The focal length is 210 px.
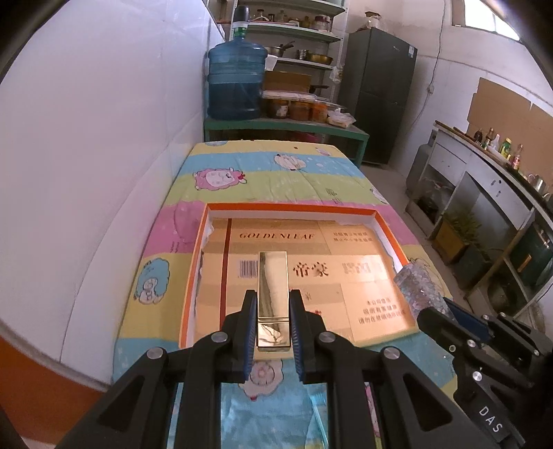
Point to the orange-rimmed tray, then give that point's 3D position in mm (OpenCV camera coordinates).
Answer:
(192, 276), at (-94, 41, 231)

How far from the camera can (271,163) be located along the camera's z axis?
1.723 feet

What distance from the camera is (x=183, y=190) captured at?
407mm

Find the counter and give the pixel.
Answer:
(277, 173)

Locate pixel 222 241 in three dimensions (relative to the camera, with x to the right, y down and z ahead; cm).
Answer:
(-7.5, 0.0, 30.5)

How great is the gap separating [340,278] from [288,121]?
864 mm

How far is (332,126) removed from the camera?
0.914 metres

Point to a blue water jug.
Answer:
[237, 83]

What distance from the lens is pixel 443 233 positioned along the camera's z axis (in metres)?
1.046

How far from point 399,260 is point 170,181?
490 mm

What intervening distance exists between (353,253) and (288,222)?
11.6 centimetres

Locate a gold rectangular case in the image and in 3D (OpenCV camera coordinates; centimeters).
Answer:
(272, 297), at (-0.1, 3.2, 11.8)

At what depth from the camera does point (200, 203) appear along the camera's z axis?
0.373 meters

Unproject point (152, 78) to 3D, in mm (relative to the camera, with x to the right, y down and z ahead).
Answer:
(-220, -296, 250)

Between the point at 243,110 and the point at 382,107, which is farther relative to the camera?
the point at 382,107

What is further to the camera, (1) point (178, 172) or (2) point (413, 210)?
(2) point (413, 210)

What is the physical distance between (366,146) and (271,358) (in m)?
2.212

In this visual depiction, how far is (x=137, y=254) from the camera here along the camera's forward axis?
0.273 meters

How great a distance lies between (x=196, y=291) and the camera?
9.33 inches

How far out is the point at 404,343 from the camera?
0.211m

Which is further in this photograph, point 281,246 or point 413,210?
point 413,210

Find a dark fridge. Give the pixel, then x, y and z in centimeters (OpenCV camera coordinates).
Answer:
[378, 93], at (98.8, -138.4, 144.8)
